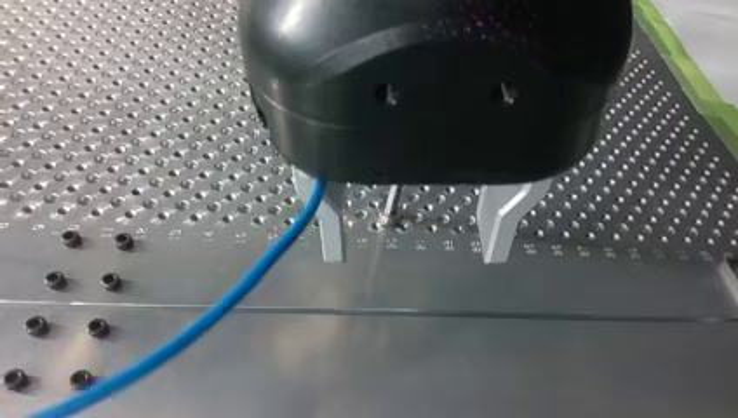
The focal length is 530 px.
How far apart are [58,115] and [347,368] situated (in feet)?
0.947

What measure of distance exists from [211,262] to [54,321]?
0.286 ft

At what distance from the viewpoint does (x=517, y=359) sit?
1.027ft

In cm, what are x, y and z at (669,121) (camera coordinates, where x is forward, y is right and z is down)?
(51.3, 28.4, -10.1)

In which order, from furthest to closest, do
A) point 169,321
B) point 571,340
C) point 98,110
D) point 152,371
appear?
1. point 98,110
2. point 571,340
3. point 169,321
4. point 152,371

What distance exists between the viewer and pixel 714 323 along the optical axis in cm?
35.6

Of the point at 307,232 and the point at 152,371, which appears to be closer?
the point at 152,371

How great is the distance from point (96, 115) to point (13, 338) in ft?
0.612

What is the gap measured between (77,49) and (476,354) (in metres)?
0.406

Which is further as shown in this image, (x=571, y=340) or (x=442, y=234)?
(x=442, y=234)

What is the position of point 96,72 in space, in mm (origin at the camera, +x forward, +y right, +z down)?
(431, -226, -124)

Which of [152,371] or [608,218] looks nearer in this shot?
[152,371]

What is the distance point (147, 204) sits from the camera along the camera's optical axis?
35.1 centimetres

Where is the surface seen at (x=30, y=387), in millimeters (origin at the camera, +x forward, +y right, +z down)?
(260, -170, 80)

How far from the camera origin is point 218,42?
0.486m

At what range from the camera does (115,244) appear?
32.3 centimetres

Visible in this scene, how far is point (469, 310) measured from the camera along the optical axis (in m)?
0.331

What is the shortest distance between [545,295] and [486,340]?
59 millimetres

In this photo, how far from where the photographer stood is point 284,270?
33.0 centimetres

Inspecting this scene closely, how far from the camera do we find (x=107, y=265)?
31.3 centimetres

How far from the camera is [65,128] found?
0.385 meters

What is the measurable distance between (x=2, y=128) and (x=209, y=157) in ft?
0.472

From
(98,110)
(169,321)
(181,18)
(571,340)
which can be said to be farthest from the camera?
(181,18)
